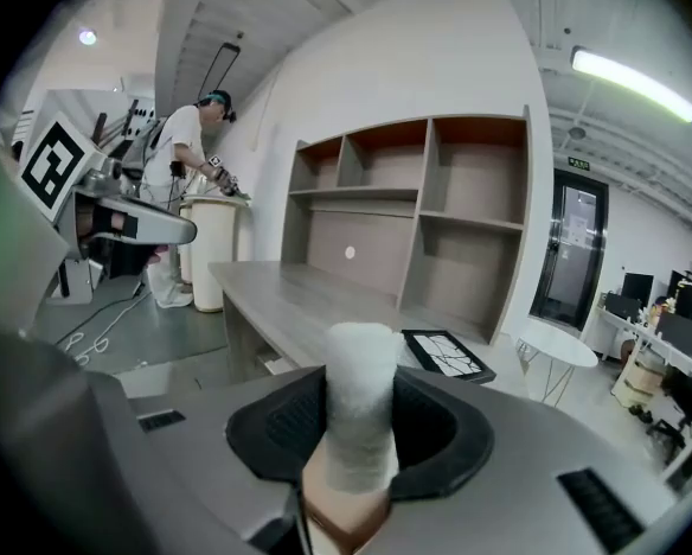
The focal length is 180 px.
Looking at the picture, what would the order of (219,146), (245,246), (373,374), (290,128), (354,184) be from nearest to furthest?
(373,374), (354,184), (290,128), (245,246), (219,146)

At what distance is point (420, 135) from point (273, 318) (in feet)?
2.171

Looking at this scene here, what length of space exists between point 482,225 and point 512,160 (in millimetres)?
254

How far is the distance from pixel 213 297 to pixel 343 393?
131.2 centimetres

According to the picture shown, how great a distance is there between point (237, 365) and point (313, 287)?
2.010 ft

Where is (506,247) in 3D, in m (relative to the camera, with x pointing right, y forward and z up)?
(0.434, 0.380, 0.085)

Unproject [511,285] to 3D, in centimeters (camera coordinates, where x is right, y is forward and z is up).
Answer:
(36.0, 30.2, -1.6)

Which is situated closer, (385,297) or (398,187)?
(398,187)

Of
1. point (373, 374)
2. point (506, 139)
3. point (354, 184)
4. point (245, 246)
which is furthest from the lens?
point (245, 246)

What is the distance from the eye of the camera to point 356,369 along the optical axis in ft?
0.304

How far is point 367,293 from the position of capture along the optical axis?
602mm

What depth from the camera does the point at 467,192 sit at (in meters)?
0.438

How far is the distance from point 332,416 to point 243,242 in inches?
68.05

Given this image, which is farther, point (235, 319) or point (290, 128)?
point (290, 128)

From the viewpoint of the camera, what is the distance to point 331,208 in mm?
775

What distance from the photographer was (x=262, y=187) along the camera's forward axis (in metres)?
1.249

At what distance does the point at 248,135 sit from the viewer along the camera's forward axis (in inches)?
59.25

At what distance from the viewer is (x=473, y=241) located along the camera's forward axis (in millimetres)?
441

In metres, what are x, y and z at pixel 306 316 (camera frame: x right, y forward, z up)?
(-0.086, 0.383, -0.083)

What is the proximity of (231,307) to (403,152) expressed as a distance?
90.7 centimetres

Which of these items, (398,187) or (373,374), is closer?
(373,374)

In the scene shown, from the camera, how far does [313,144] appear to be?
25.87 inches

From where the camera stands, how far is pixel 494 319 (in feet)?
1.342
